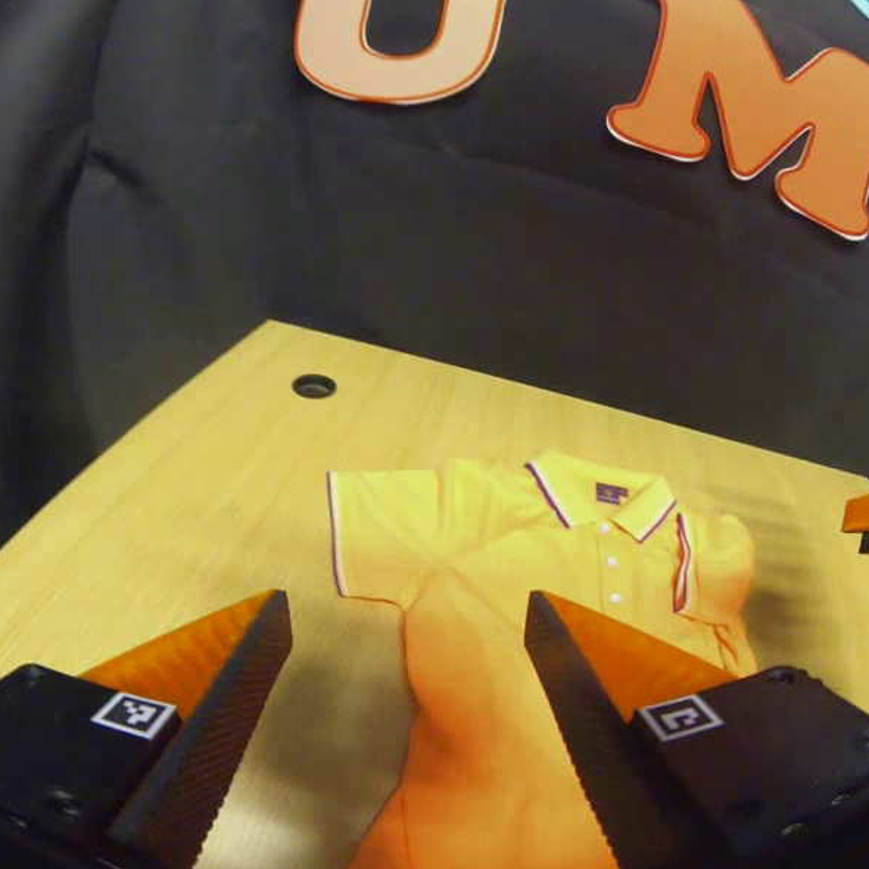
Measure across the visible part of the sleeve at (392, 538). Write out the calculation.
True span ≈ 9.8 cm
Edges: (330, 538), (438, 538)
Span in the image = 438 - 330 = 108 px
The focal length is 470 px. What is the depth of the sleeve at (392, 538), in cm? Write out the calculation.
Distance = focal length × true span / span in the image = 470 × 9.8 / 108 = 42.6 cm
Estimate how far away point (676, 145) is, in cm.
39.2
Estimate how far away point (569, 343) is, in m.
0.623
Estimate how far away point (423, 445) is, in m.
0.546
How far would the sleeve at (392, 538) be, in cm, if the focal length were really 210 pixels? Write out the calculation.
Distance = focal length × true span / span in the image = 210 × 9.8 / 108 = 19.1 cm
